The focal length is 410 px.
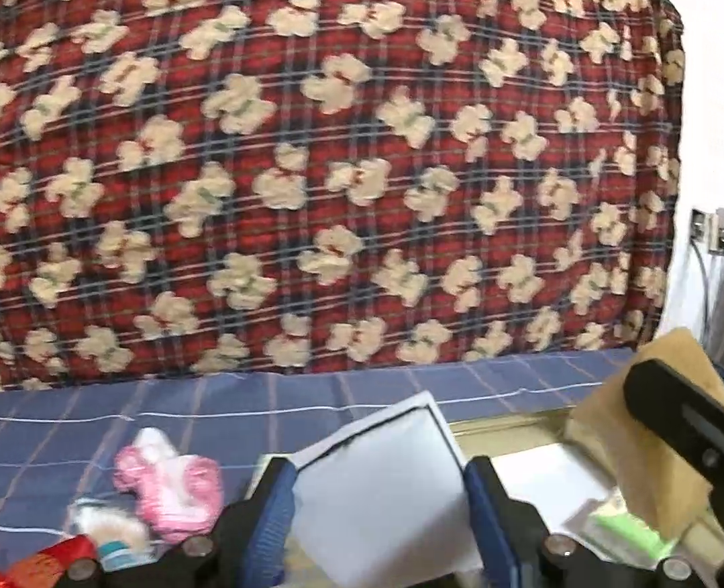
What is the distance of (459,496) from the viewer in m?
0.10

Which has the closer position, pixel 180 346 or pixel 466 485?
pixel 466 485

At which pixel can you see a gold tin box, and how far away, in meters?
[499,428], 0.321 meters

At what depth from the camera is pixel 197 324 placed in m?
0.46

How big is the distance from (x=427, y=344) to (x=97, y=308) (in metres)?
0.44

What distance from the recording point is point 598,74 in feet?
1.66

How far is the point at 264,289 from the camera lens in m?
0.48

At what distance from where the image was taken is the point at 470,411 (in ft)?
1.43

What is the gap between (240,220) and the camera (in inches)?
17.53

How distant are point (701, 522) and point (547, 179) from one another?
484mm

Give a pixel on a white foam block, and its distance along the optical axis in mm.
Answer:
(385, 508), 103 mm

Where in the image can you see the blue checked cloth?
[23, 441]

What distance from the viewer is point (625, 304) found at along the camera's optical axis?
0.63m

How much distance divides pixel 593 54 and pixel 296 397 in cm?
67.6

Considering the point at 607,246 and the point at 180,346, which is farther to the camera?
the point at 607,246

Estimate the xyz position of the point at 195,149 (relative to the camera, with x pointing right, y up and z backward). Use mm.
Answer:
(-180, 164, -405)

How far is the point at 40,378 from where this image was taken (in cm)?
43.0

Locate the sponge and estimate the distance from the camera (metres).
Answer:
(662,480), 0.086 metres

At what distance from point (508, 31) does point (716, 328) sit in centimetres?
76.9

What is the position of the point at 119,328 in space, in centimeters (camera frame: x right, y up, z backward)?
(-29.4, -3.0, -43.6)

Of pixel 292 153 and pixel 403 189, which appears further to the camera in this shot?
pixel 403 189

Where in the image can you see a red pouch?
(33, 578)

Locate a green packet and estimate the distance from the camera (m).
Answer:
[627, 535], 0.196 m
